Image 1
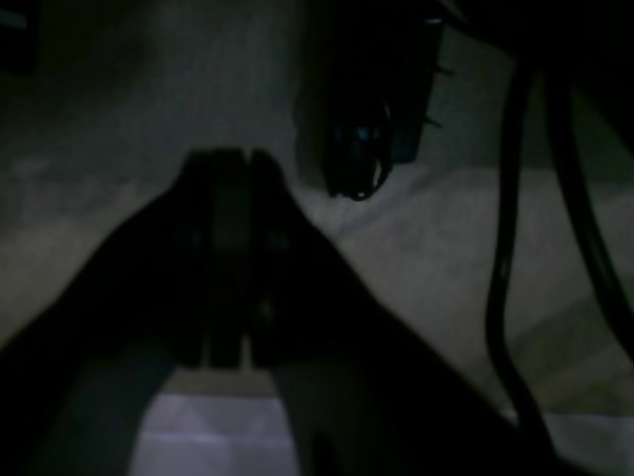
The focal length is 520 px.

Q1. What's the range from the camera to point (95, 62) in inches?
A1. 24.5 inches

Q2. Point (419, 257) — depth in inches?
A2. 34.7 inches

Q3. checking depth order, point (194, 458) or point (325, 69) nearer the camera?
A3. point (325, 69)

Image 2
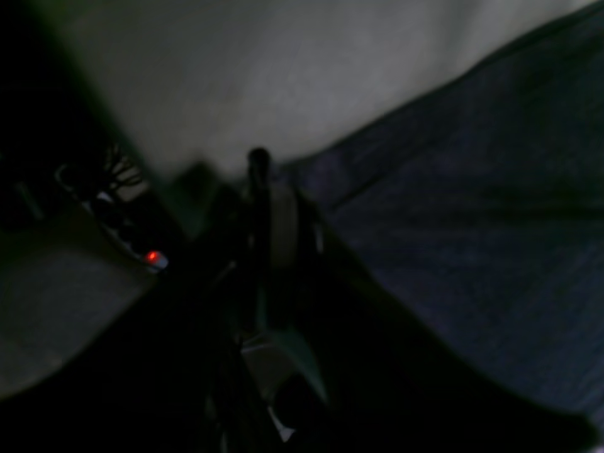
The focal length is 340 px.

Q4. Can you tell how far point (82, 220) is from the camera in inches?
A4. 30.3 inches

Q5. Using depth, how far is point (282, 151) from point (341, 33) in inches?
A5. 2.0 inches

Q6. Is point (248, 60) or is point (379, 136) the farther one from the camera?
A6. point (379, 136)

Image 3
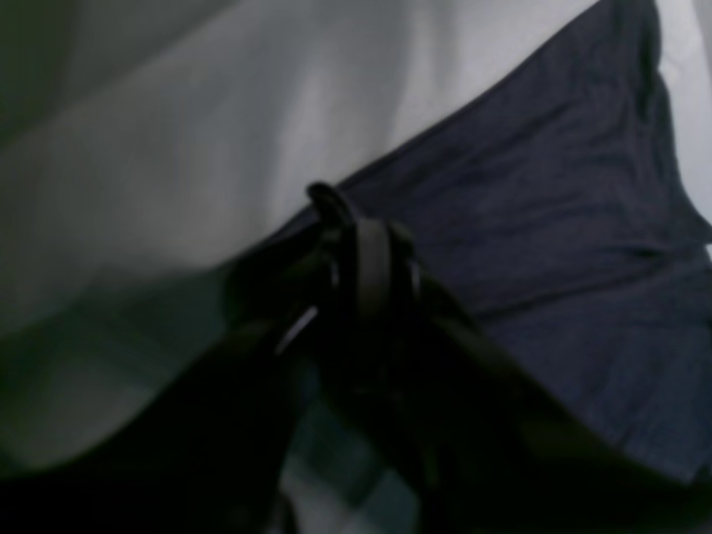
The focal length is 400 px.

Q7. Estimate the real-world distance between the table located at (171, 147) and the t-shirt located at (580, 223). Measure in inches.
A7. 12.1 inches

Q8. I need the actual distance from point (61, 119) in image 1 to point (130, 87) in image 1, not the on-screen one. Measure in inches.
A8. 4.5 inches

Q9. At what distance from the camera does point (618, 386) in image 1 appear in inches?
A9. 44.9 inches

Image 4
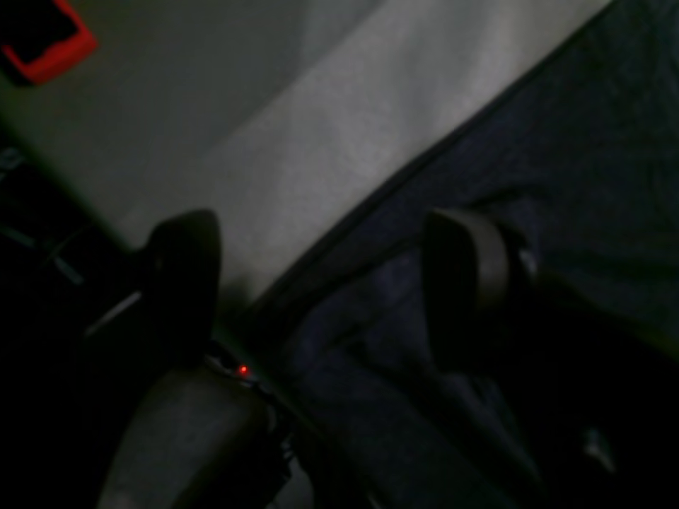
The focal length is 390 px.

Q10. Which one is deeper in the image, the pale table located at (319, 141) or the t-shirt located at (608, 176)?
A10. the t-shirt

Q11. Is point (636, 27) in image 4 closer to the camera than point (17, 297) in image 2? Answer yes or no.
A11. yes

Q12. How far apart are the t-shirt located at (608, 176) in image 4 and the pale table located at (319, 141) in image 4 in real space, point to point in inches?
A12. 6.5 inches

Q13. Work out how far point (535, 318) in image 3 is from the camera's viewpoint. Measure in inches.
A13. 12.1 inches

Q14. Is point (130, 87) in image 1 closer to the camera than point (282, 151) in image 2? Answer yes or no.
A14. no

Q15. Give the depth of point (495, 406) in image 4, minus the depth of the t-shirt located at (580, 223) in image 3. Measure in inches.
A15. -5.1 inches

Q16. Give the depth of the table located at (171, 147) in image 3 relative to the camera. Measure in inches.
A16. 7.0 inches

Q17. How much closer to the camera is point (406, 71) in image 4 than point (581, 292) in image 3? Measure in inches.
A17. 6.1 inches

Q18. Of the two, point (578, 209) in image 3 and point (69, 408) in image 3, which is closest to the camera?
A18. point (69, 408) in image 3

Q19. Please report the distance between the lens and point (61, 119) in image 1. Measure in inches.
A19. 26.2 inches

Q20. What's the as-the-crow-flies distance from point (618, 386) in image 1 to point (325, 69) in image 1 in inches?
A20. 35.1 inches

